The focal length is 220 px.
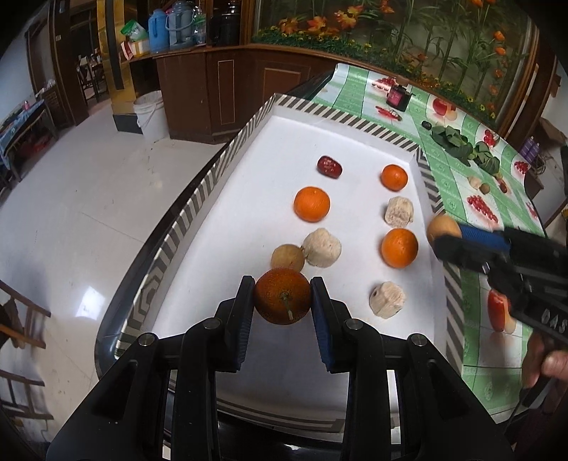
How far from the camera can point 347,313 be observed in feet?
0.29

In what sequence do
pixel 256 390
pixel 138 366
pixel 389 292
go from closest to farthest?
pixel 138 366 < pixel 256 390 < pixel 389 292

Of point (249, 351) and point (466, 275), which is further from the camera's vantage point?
point (466, 275)

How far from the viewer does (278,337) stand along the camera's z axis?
135 mm

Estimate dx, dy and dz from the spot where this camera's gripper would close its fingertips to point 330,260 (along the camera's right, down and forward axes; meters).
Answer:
(0.037, -0.013, 0.030)

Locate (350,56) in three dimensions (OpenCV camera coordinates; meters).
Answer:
(0.407, -1.027, 0.924)

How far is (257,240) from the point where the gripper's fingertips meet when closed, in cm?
5.5

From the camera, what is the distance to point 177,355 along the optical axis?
61 millimetres

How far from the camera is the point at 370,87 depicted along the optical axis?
0.50 meters

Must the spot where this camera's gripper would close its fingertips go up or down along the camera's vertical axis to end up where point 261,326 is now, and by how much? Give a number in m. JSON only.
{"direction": "down", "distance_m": 0.029}

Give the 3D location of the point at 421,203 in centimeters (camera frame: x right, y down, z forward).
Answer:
(17.6, -3.6, 23.2)

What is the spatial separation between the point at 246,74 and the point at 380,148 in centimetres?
130.0

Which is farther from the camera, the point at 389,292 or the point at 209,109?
the point at 209,109

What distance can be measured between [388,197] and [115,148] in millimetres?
2169

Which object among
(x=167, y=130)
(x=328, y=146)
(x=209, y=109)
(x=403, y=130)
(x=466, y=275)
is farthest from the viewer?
(x=167, y=130)

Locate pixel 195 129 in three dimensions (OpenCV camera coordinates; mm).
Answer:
(-641, -760, 1412)

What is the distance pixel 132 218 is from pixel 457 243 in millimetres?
1418

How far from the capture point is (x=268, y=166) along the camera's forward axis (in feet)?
0.73

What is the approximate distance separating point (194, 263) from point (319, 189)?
0.12m

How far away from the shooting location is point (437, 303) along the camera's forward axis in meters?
0.15

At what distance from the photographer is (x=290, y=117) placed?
0.28m

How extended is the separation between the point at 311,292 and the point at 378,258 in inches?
3.91

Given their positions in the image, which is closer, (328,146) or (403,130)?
(328,146)

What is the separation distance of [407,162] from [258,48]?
1249 millimetres

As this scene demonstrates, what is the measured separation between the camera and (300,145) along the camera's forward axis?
0.837 ft

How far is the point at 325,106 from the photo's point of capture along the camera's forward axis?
0.861ft

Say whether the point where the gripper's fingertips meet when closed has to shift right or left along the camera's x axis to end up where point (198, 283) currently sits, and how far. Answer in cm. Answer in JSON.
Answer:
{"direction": "left", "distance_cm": 5.9}
